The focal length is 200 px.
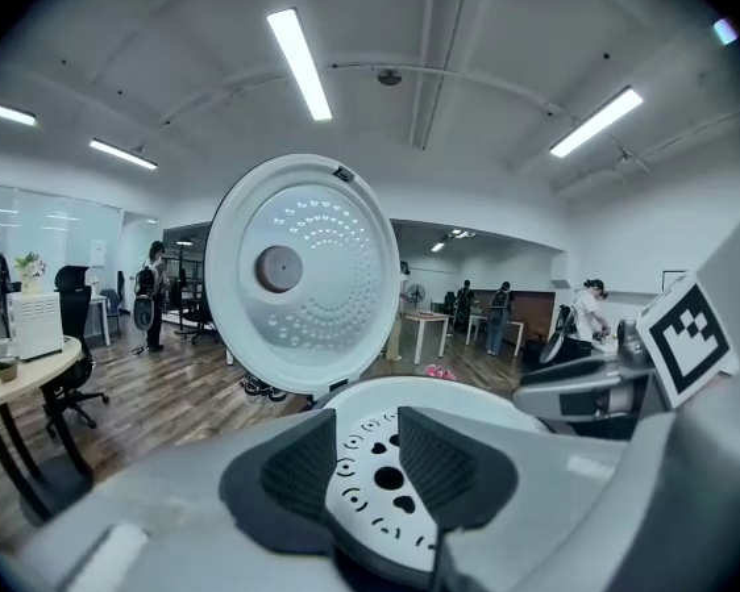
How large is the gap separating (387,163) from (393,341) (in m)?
2.707

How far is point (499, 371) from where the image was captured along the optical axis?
2666mm

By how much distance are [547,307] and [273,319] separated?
460.4 centimetres

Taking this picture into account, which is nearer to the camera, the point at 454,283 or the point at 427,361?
the point at 427,361

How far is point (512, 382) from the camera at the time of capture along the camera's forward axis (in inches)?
89.87

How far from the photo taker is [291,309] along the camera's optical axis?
7.28 inches

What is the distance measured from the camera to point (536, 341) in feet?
9.409

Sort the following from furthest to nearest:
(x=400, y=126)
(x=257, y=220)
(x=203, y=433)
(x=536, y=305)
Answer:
(x=536, y=305) → (x=400, y=126) → (x=203, y=433) → (x=257, y=220)

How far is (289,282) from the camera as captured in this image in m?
0.171

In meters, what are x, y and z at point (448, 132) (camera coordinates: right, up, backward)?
(1.114, 2.360, -2.320)

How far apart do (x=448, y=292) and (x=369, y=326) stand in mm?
5579

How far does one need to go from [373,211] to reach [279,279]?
0.170m

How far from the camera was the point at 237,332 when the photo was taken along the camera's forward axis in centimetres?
13.5

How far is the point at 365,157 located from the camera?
2.763 meters

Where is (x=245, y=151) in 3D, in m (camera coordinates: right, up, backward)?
(-2.226, 2.657, -2.848)

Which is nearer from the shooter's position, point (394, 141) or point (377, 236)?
point (377, 236)

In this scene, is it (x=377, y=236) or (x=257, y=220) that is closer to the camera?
(x=257, y=220)

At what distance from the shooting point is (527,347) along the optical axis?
3003 millimetres

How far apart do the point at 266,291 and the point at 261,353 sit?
0.054m

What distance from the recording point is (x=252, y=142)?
279.8 cm

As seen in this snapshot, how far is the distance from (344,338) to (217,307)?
0.152 meters

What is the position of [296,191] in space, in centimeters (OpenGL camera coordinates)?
(-7.2, 10.6, -18.2)

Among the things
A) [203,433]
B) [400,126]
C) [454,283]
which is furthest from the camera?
[454,283]
